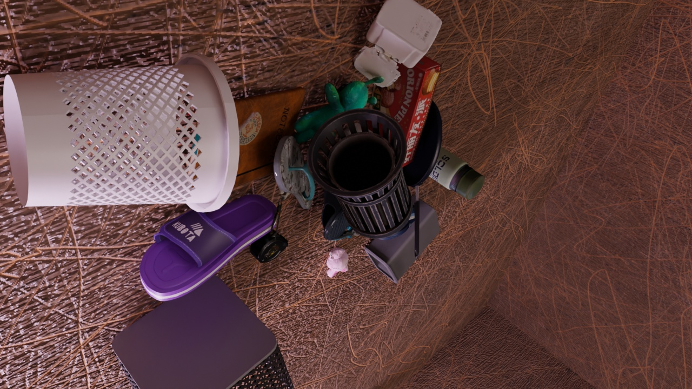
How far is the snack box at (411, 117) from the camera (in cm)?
102.5
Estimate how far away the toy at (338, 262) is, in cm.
132.3
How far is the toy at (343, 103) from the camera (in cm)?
90.9
